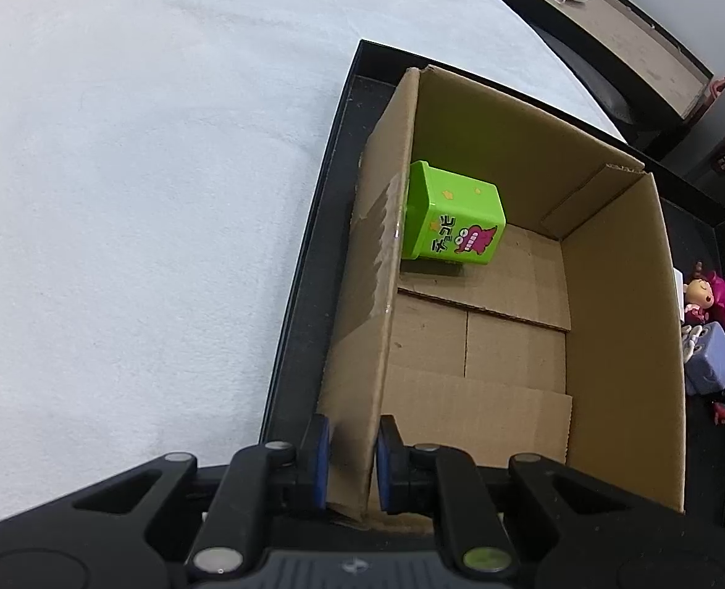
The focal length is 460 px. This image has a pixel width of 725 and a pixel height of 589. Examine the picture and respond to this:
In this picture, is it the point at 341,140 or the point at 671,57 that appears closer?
the point at 341,140

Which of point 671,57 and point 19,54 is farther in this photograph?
point 671,57

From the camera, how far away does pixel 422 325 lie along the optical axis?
0.835 feet

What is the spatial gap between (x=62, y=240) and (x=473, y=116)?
0.792 ft

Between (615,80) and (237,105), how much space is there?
46.7cm

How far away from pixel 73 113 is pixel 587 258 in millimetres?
365

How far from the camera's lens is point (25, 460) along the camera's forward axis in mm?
177

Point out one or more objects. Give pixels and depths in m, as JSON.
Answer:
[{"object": "cardboard box", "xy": [617, 299], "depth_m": 0.236}, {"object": "black tray", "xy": [296, 299], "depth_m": 0.249}, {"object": "green toy cube", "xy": [451, 222], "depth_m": 0.227}, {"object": "black side table", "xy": [605, 21], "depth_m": 0.609}]

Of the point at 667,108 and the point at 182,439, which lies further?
the point at 667,108

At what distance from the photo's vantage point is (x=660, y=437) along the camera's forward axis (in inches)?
7.01

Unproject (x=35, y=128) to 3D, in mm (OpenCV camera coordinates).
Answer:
(-231, -122, 251)

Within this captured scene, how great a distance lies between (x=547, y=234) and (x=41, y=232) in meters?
0.326

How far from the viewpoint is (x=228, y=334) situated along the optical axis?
0.233 meters

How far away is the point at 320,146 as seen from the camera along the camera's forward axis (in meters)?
0.298

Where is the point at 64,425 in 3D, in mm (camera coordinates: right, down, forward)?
(-152, 65, 191)

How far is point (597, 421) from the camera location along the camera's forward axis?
22.8 cm

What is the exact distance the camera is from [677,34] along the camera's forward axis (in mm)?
638

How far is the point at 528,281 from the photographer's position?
0.281 meters
